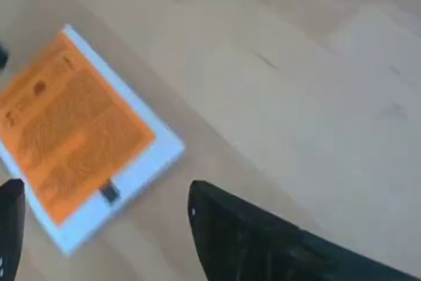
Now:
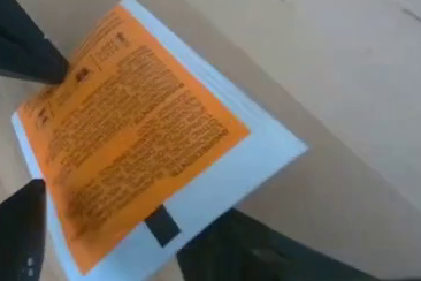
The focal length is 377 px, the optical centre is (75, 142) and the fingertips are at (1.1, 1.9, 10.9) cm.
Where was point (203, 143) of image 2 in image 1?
[130, 143]
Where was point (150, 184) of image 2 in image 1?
[100, 167]
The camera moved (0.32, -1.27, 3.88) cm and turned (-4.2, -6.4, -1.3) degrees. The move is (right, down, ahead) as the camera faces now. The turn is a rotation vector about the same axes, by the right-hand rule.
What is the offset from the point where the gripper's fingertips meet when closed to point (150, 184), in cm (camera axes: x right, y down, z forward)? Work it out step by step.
Match in image 1: (100, 167)
Lens distortion: small
With the camera's turn undone = (100, 167) rotated by (4.2, 6.4, 1.3) degrees = (142, 141)
Shift in y = 141 − 184 = -43 px
Pixels from centre = 141 − 142 = -1 px
Depth = (focal length × move down − pixels from centre × move ahead) ÷ shift = (377 × (-1.27) − (-1) × 3.88) ÷ (-43) = (-478.79 − (-3.88)) ÷ (-43) = -474.91 ÷ (-43) = 11.0 cm
Right of the camera = (x − centre x) × depth ÷ focal length = (150 − 75) × 11.0 ÷ 377 = 2.2 cm
Down from the camera = (y − centre y) × depth ÷ focal length = (184 − 142) × 11.0 ÷ 377 = 1.2 cm
Offset = (right, down, depth) − fingertips = (2.2, 1.2, 11.0) − (1.1, 1.9, 10.9) = (1.1, -0.7, 0.1) cm
Would closing now pinch that exact spot? yes
